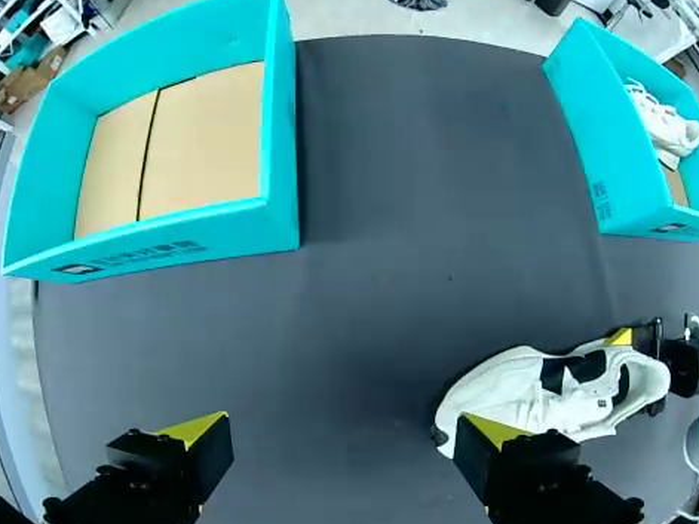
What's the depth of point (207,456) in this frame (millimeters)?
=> Estimated at 77 millimeters.
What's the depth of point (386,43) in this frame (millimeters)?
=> Estimated at 379 millimeters.
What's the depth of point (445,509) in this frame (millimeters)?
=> Estimated at 278 millimeters.
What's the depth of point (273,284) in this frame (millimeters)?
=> Estimated at 325 millimeters.
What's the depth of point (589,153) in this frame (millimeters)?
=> Estimated at 326 millimeters.
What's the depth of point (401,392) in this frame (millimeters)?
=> Estimated at 306 millimeters.
